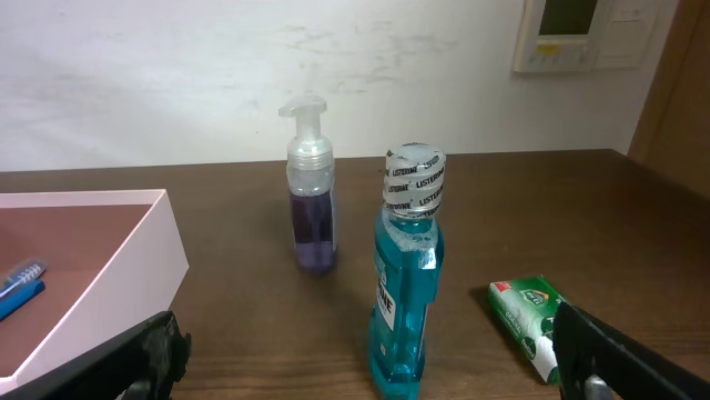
### Listing them left to right as the camera sees them, which should I name first, the purple pump bottle seen at (312, 166) or the green packet seen at (526, 299)?
A. the green packet
B. the purple pump bottle
B

### Suppose the purple pump bottle seen at (312, 166) gets towed away from the green packet seen at (526, 299). Which side of the purple pump bottle seen at (312, 166) is at the front, left or right?
A. right
B. left
B

### If the gripper traveled in a straight line from the camera to each object, which trip would be shorter, the blue mouthwash bottle seen at (407, 233) or the green packet seen at (526, 299)?
A. the green packet
B. the blue mouthwash bottle
B

### If you cropped rows off the bottom of the photo one at a time, which of the blue mouthwash bottle seen at (407, 233) or the purple pump bottle seen at (312, 166) would disappear first?
A. the blue mouthwash bottle
B. the purple pump bottle
A

